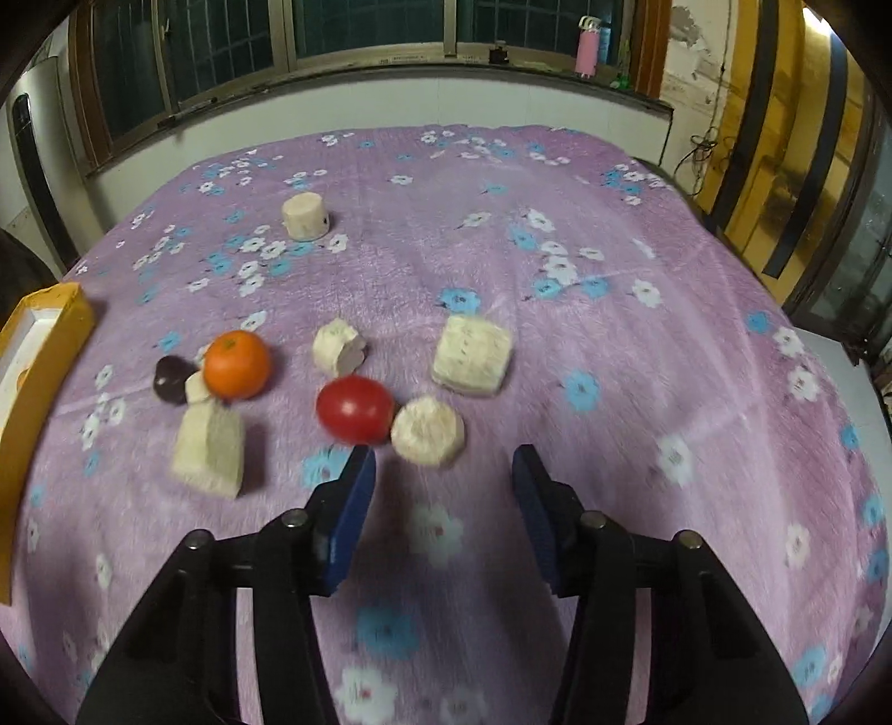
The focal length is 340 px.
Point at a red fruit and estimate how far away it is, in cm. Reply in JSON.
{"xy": [354, 406], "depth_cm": 12.4}
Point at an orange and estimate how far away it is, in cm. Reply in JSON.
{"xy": [237, 358], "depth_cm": 13.5}
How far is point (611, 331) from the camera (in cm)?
16.8
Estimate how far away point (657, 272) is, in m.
0.206
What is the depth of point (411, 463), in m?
0.133
